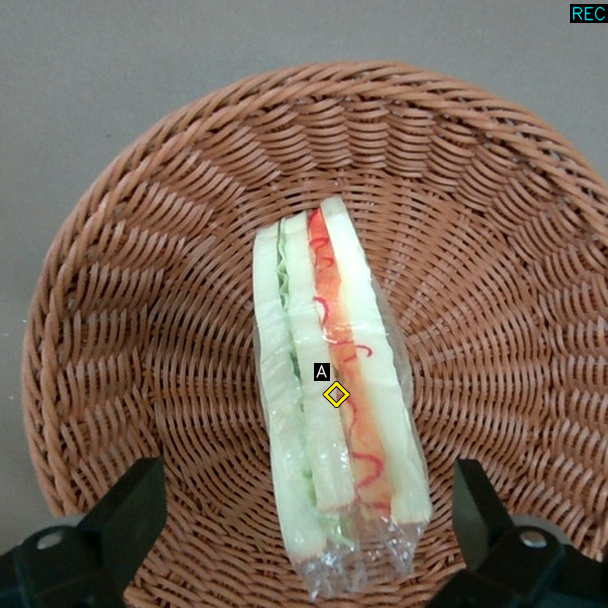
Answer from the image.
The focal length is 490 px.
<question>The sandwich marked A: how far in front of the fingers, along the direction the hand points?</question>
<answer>9 mm.</answer>
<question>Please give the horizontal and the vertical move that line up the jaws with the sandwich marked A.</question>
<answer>8 mm to the right; 22 mm up.</answer>
